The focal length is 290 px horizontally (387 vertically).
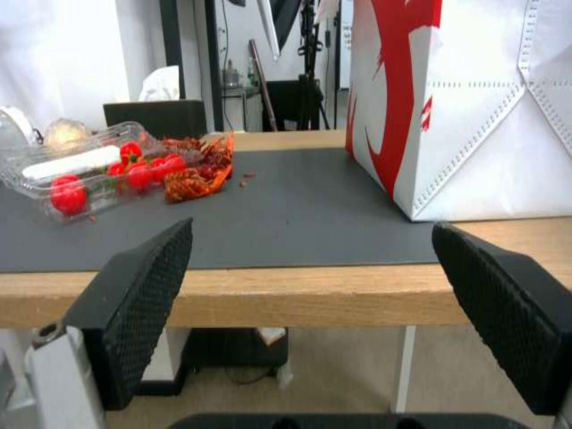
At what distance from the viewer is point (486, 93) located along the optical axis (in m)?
0.252

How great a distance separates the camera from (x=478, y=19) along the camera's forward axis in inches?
9.37

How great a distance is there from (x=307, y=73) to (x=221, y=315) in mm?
1960

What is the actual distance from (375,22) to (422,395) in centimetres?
106.5

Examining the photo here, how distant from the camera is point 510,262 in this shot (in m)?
0.086

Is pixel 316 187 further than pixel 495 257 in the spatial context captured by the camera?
Yes

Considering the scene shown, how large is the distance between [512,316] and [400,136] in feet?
0.764

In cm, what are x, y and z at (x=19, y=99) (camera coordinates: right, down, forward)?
(-77.9, -24.9, 83.8)

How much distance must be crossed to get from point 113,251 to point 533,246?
1.184 feet

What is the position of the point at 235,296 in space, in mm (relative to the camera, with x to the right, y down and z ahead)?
(-36, 43, 201)

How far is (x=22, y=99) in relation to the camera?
2.748ft

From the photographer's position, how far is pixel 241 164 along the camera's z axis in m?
0.507

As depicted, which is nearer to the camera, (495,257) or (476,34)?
(495,257)

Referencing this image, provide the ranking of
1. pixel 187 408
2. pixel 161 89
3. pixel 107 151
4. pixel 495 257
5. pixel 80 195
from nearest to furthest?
1. pixel 495 257
2. pixel 80 195
3. pixel 107 151
4. pixel 161 89
5. pixel 187 408

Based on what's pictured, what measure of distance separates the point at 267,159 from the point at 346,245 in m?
0.306

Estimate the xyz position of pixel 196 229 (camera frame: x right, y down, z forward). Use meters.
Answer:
(-0.090, 0.012, 0.289)

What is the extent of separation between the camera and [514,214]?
276 mm

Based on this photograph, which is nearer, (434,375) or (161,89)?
(161,89)

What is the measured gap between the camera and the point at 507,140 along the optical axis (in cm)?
26.3

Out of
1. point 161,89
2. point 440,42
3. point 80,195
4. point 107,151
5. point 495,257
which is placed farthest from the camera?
point 161,89

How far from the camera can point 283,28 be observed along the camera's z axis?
1.322m

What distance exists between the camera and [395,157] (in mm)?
301

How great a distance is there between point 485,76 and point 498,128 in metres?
0.038
